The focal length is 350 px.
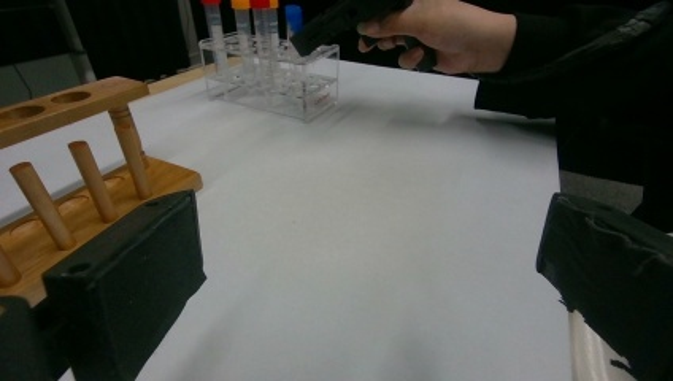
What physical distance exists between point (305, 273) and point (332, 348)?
0.174ft

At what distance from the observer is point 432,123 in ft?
1.357

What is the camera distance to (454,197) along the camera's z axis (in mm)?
290

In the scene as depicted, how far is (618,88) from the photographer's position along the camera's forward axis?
33.4cm

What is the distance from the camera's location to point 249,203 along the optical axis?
27.8 cm

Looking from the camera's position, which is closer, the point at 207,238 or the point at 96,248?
the point at 96,248

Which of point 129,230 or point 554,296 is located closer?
point 129,230

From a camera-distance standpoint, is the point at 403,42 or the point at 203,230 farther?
the point at 403,42

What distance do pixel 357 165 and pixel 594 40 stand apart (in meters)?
0.248

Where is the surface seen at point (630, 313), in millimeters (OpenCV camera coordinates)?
(57, 24, 66)

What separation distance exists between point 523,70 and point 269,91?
10.98 inches

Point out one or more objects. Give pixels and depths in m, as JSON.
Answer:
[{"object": "wooden rack", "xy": [96, 186], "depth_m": 0.217}]

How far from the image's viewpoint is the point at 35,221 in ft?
0.754

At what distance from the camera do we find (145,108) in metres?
0.432

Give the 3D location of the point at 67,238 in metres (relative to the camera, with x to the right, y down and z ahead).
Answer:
(-0.164, 0.029, 0.209)

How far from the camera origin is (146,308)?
67 mm

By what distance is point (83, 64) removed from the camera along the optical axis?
4.888ft

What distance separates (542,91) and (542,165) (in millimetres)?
84
